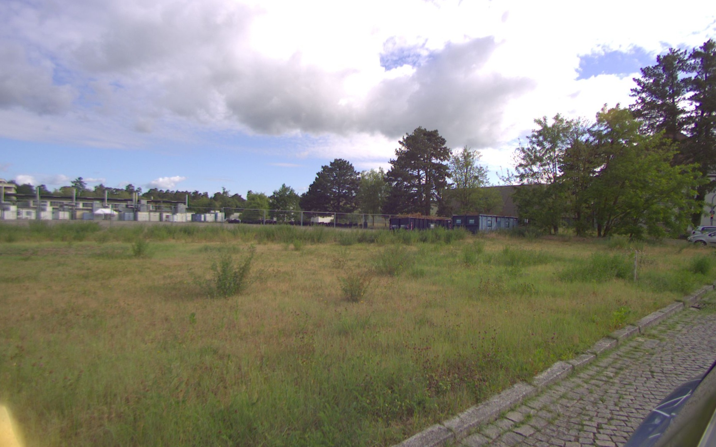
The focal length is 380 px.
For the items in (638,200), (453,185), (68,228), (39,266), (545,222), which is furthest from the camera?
(453,185)

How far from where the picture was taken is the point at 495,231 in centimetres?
2749

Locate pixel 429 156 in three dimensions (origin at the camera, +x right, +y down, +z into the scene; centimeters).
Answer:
(1334, -1212, 7144)

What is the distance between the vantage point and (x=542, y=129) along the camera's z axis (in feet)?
109

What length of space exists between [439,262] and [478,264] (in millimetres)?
1154

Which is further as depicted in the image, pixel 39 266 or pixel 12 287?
pixel 39 266

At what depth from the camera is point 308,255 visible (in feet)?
47.5

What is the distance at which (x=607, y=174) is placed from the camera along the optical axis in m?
27.5

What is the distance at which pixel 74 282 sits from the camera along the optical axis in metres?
8.24

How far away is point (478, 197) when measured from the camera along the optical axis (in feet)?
216

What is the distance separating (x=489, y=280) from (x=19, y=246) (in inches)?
682

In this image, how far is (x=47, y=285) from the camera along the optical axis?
24.7 ft

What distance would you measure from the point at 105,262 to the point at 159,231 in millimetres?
9225

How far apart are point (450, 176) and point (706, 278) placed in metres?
63.7

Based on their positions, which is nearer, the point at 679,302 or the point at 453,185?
the point at 679,302

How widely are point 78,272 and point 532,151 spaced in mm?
33811

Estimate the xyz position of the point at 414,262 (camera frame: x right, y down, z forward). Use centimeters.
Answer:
(178, 117, 1192)

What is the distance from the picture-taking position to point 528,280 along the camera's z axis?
8.41m

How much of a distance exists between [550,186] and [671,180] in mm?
7289

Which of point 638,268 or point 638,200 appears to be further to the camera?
point 638,200

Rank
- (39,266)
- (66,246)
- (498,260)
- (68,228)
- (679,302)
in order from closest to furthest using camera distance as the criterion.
(679,302) < (39,266) < (498,260) < (66,246) < (68,228)

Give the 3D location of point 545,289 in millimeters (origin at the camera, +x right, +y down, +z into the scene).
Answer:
(3872, 1313, 7898)

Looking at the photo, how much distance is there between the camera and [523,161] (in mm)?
34819
